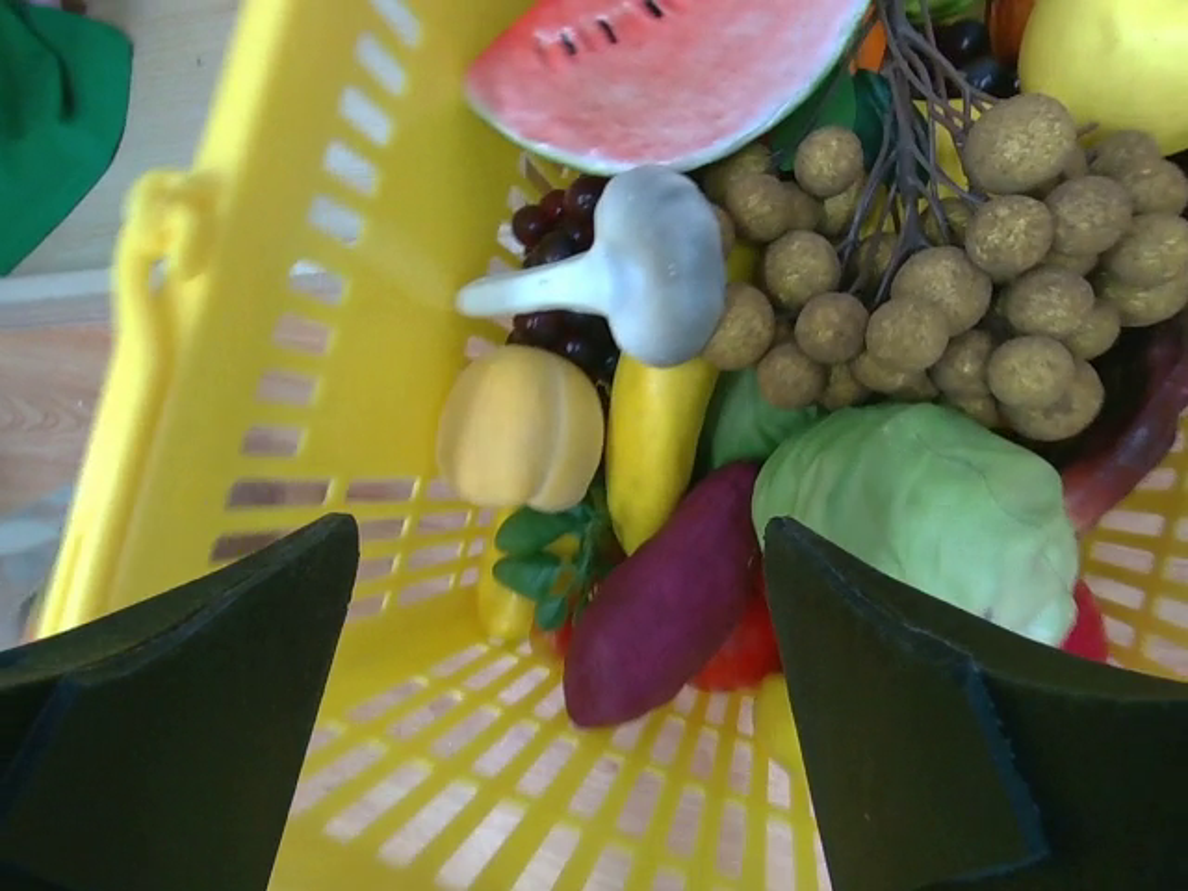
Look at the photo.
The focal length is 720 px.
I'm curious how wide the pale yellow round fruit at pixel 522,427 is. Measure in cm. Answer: 6.1 centimetres
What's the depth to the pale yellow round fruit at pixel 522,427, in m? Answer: 0.250 metres
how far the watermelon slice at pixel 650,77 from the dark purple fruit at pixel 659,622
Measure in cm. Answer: 18.1 centimetres
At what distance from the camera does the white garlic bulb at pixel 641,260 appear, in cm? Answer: 22.0 centimetres
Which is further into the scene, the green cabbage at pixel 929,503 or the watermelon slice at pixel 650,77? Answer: the watermelon slice
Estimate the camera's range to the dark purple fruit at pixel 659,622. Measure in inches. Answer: 10.0 inches
